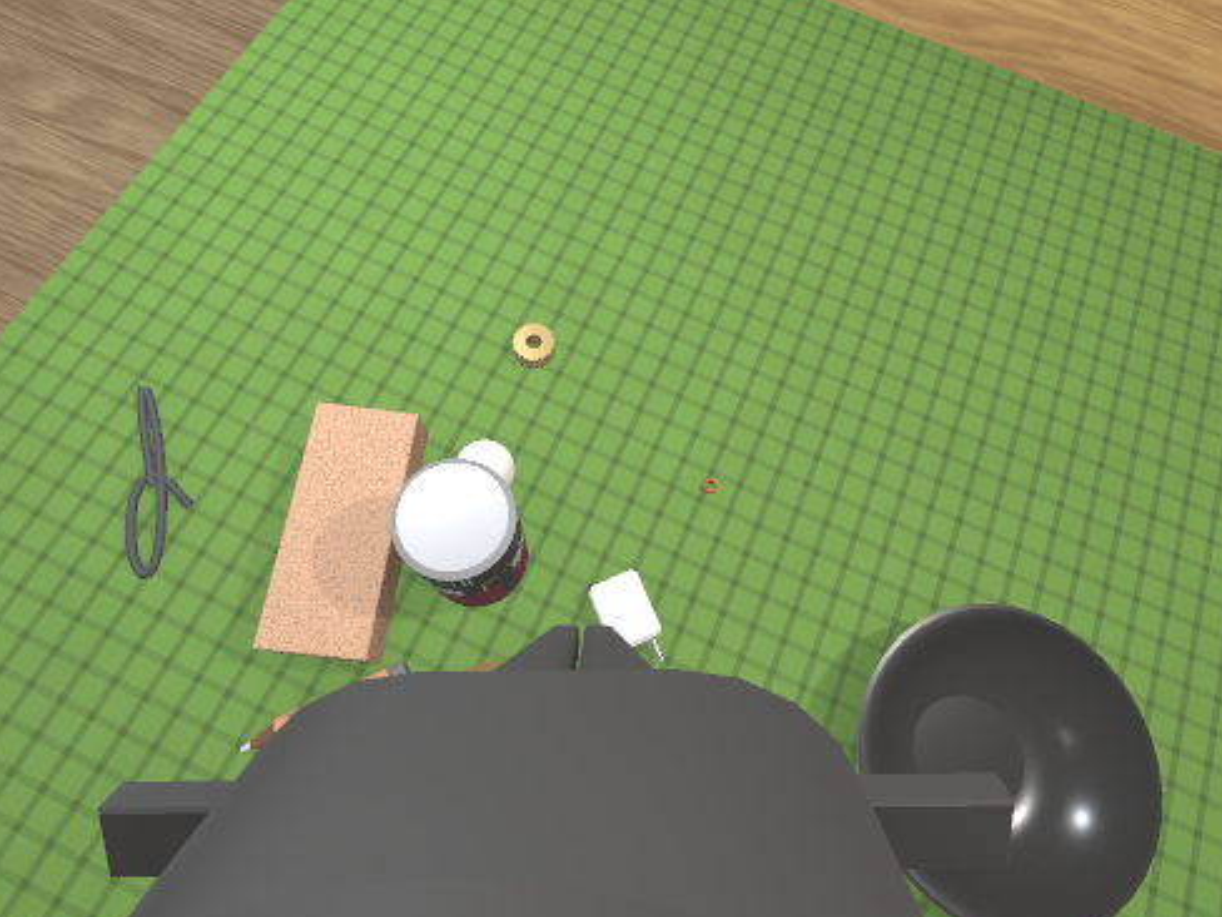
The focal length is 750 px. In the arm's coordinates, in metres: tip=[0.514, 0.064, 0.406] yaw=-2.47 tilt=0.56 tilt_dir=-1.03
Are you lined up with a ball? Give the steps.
Ball: pixel (492, 457)
Where the gripper would land: (573, 681)
Error right in the picture ≈ -0.056 m
Error up in the picture ≈ 0.139 m
Picture right, in the arm's axes = (cos(yaw), sin(yaw)) = (cos(-2.47), sin(-2.47)) = (-0.783, -0.622)
Picture up, in the arm's axes = (-sin(yaw), cos(yaw)) = (0.622, -0.783)
Move = error right × picture right + error up × picture up = -0.056 × (-0.783, -0.622) + 0.139 × (0.622, -0.783) = (0.130, -0.074) m
Goal = tip + move = (0.514, 0.064) + (0.130, -0.074) = (0.644, -0.010) m
Distance to move = √(0.130² + (-0.074)²) = 0.150 m
Lined up (within 0.02 m)? 0.150 ≥ 0.02, so no
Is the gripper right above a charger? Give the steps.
Charger: pixel (627, 610)
Where the gripper would land: (573, 681)
Error right in the picture ≈ 0.034 m
Error up in the picture ≈ 0.043 m
Picture right, in the arm's axes = (cos(yaw), sin(yaw)) = (cos(-2.47), sin(-2.47)) = (-0.783, -0.622)
Picture up, in the arm's axes = (-sin(yaw), cos(yaw)) = (0.622, -0.783)
Move = error right × picture right + error up × picture up = 0.034 × (-0.783, -0.622) + 0.043 × (0.622, -0.783) = (0.000, -0.055) m
Goal = tip + move = (0.514, 0.064) + (0.000, -0.055) = (0.514, 0.009) m
Distance to move = √(0.000² + (-0.055)²) = 0.055 m
Lined up (within 0.02 m)? 0.055 ≥ 0.02, so no
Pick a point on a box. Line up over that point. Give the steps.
Box: pixel (341, 537)
Where the gripper would land: (573, 681)
Error right in the picture ≈ -0.145 m
Error up in the picture ≈ 0.085 m
Picture right, in the arm's axes = (cos(yaw), sin(yaw)) = (cos(-2.47), sin(-2.47)) = (-0.783, -0.622)
Picture up, in the arm's axes = (-sin(yaw), cos(yaw)) = (0.622, -0.783)
Move = error right × picture right + error up × picture up = -0.145 × (-0.783, -0.622) + 0.085 × (0.622, -0.783) = (0.166, 0.024) m
Goal = tip + move = (0.514, 0.064) + (0.166, 0.024) = (0.680, 0.088) m
Distance to move = √(0.166² + 0.024²) = 0.168 m
Lined up already (within 0.02 m)? 0.168 ≥ 0.02, so no
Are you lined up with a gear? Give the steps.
Gear: pixel (534, 354)
Where the gripper would land: (573, 681)
Error right in the picture ≈ -0.031 m
Error up in the picture ≈ 0.225 m
Picture right, in the arm's axes = (cos(yaw), sin(yaw)) = (cos(-2.47), sin(-2.47)) = (-0.783, -0.622)
Picture up, in the arm's axes = (-sin(yaw), cos(yaw)) = (0.622, -0.783)
Move = error right × picture right + error up × picture up = -0.031 × (-0.783, -0.622) + 0.225 × (0.622, -0.783) = (0.164, -0.157) m
Goal = tip + move = (0.514, 0.064) + (0.164, -0.157) = (0.678, -0.093) m
Distance to move = √(0.164² + (-0.157)²) = 0.227 m
Lined up (within 0.02 m)? 0.227 ≥ 0.02, so no
